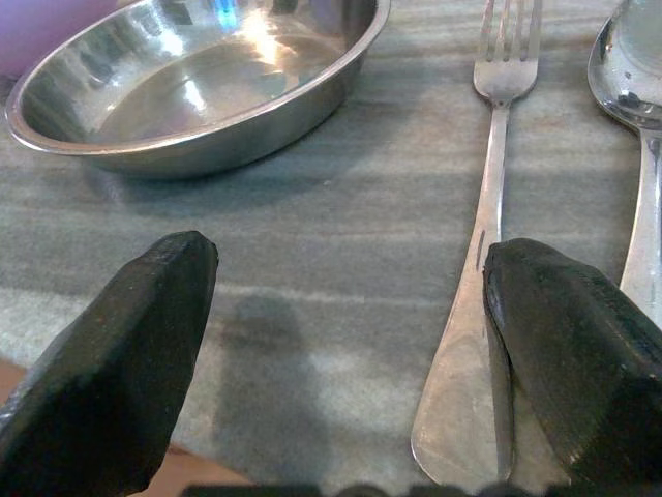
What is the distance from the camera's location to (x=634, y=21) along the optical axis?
14.0 centimetres

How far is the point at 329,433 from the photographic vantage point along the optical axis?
88 millimetres

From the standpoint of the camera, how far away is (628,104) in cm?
13.2

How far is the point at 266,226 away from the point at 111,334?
0.253 ft

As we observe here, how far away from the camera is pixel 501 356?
0.293 feet

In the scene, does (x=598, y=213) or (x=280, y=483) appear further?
(x=598, y=213)

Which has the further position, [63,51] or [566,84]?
[63,51]

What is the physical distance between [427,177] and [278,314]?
0.06m

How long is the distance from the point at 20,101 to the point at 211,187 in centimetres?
8.0

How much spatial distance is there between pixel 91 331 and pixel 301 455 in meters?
0.05

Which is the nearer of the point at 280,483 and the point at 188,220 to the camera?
the point at 280,483

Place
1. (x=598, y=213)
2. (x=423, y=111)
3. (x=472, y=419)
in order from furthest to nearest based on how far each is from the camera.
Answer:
(x=423, y=111)
(x=598, y=213)
(x=472, y=419)

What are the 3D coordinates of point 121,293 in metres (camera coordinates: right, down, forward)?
(-0.034, 0.008, 0.068)

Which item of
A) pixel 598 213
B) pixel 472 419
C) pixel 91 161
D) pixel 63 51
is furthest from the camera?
pixel 63 51

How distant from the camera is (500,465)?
7.6cm

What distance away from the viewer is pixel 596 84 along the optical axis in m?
0.14

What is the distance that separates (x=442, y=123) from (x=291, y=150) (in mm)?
56

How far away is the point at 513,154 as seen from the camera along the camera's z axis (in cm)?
12.9

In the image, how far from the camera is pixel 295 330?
107mm

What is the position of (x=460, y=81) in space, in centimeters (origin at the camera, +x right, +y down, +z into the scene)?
(5.2, -6.4, 16.2)

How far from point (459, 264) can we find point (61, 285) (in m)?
0.13

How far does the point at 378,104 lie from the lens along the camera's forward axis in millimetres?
163

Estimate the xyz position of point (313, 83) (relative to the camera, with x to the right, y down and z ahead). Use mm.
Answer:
(-5, -48, 125)
